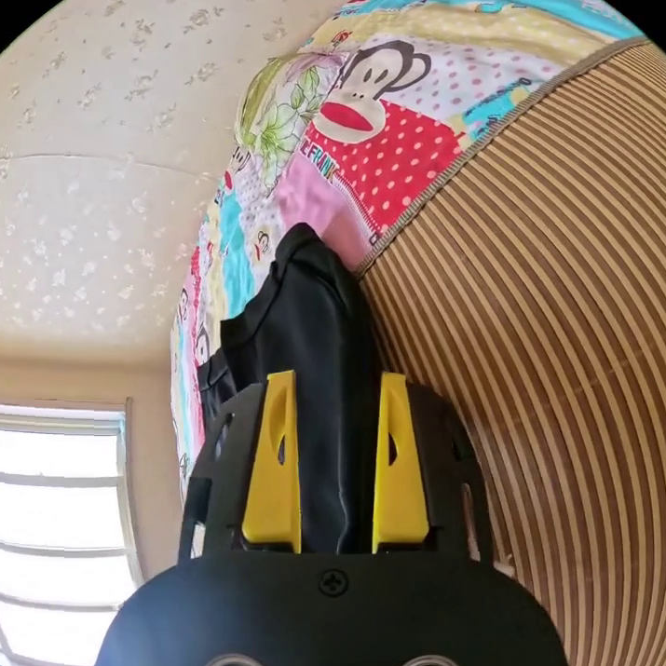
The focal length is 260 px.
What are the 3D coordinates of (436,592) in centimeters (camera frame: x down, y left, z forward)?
(5.0, -2.1, 3.3)

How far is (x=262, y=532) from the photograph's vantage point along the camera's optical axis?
52 millimetres

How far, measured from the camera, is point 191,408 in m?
0.703

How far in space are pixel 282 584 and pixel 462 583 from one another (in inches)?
1.49

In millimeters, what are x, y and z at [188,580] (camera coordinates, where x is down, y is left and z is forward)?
(50, 31, 33)

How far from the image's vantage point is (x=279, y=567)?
0.038 metres

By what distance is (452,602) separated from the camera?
0.030 metres

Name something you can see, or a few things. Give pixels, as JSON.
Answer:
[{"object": "patterned quilt", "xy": [379, 112]}, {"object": "pants", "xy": [319, 335]}, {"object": "mat", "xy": [593, 345]}, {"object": "window", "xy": [44, 540]}]

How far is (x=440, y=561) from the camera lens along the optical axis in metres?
0.039

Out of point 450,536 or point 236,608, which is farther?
point 450,536

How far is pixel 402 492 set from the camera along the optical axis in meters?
0.063

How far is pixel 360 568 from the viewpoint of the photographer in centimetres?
3.9

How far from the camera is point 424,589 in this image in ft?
0.111

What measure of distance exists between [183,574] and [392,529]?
0.170 ft

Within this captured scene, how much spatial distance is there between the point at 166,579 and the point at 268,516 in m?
0.031
